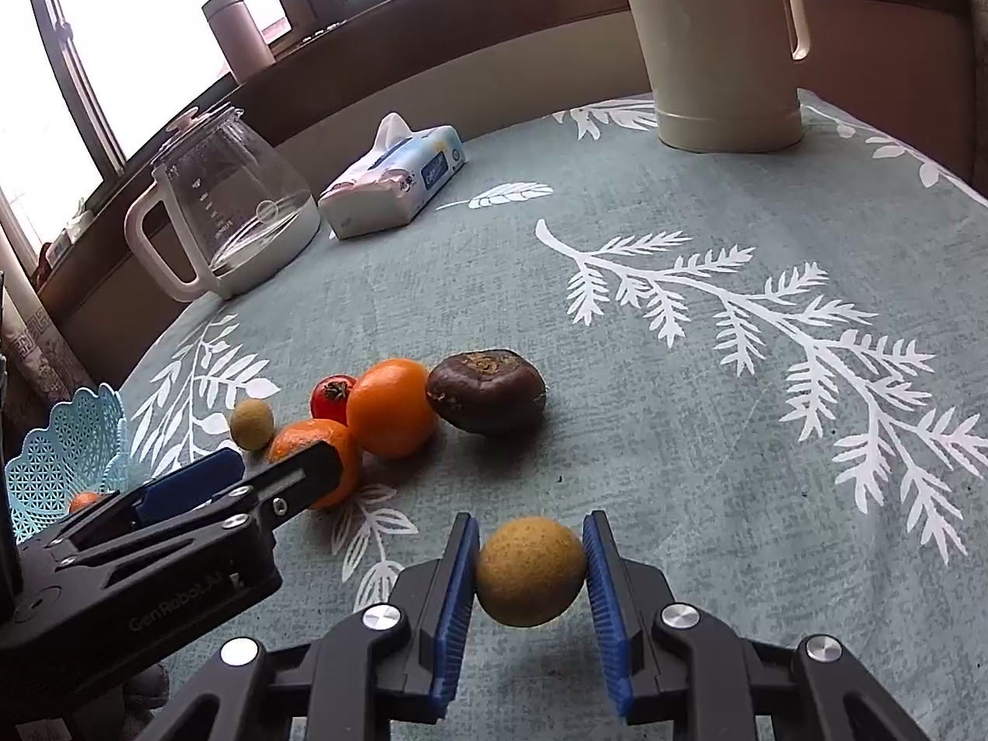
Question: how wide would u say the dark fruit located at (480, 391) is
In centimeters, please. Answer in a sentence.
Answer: To grasp the dark fruit located at (480, 391), the gripper must open about 4.2 cm.

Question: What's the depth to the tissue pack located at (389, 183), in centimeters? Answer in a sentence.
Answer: The tissue pack located at (389, 183) appears at a camera distance of 35.1 cm.

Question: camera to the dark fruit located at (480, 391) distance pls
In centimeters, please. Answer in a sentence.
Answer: The depth of the dark fruit located at (480, 391) is 16.4 cm.

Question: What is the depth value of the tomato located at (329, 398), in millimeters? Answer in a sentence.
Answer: The estimated depth of the tomato located at (329, 398) from the camera is 196 mm.

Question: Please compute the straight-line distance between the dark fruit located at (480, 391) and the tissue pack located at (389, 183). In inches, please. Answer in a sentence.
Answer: Between the dark fruit located at (480, 391) and the tissue pack located at (389, 183), the distance is 10.8 in.

